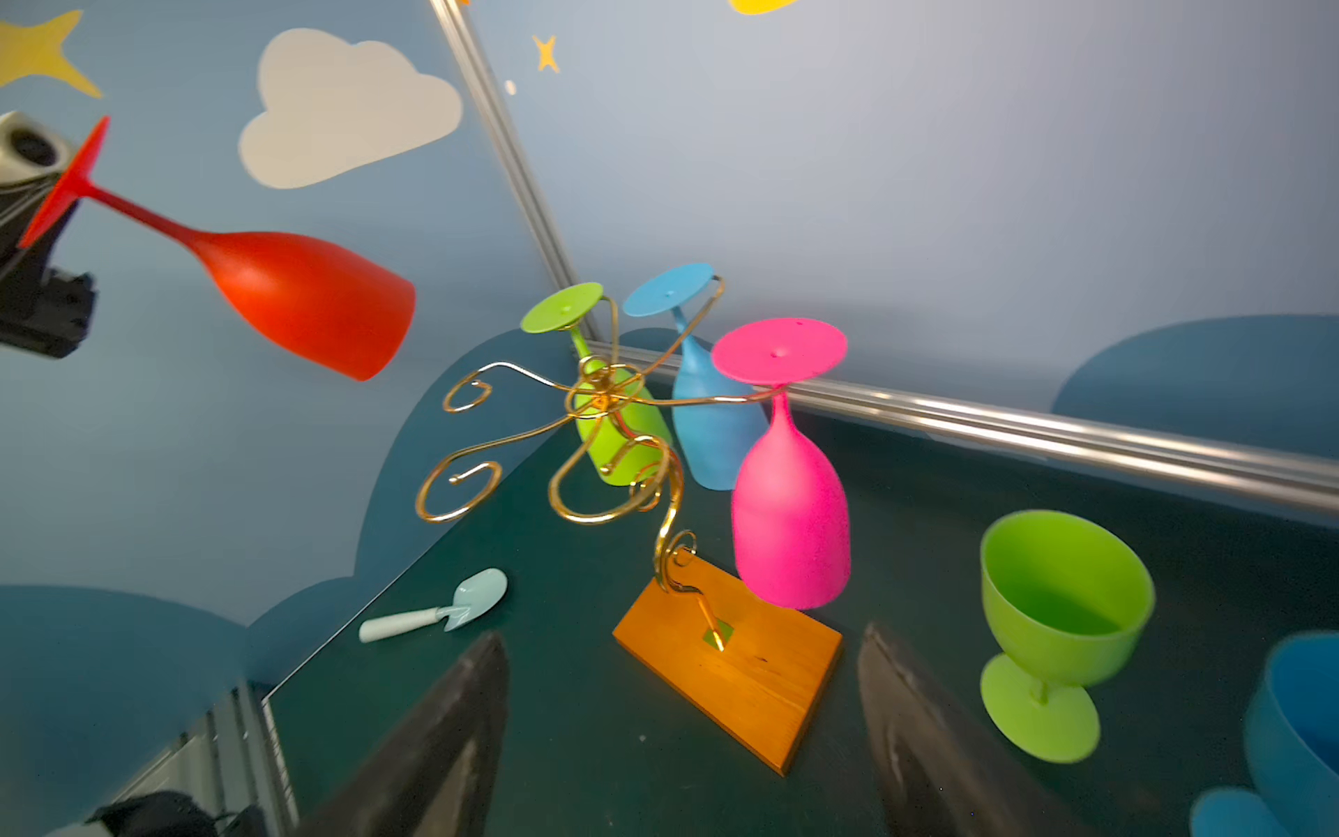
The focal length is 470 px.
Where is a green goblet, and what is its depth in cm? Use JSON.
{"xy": [1067, 585], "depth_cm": 32.8}
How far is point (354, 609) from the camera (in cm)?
76.9
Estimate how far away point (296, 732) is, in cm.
57.9
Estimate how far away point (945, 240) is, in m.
0.482
